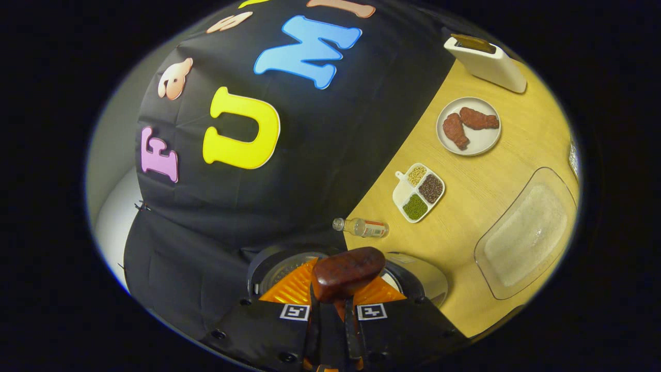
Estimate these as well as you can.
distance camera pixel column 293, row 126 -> It's roughly 546 mm from the lens.
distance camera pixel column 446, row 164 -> It's roughly 380 mm from the lens.
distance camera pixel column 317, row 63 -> It's roughly 416 mm from the lens.
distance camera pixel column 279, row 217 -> It's roughly 675 mm from the lens.
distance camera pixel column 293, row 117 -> It's roughly 526 mm from the lens.
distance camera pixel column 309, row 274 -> It's roughly 106 mm from the lens.
